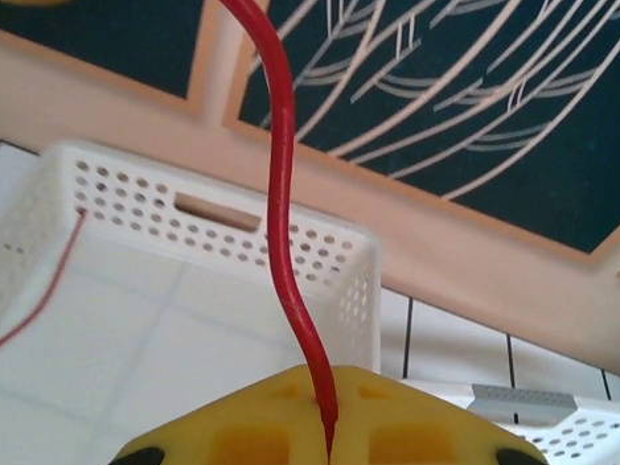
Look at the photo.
[INFO] point x=339, y=45 camera range: 35 cm
[INFO] farther target (point x=343, y=198, point x=475, y=420): point x=343, y=198
[INFO] sensor-to-point x=13, y=66 distance: 41 cm
[INFO] Euclidean point x=41, y=229–point x=343, y=198: 23 cm
[INFO] viewer distance to point x=1, y=15: 38 cm
[INFO] distance between point x=339, y=45 and point x=62, y=79: 23 cm
[INFO] point x=1, y=15–point x=475, y=420 distance: 44 cm
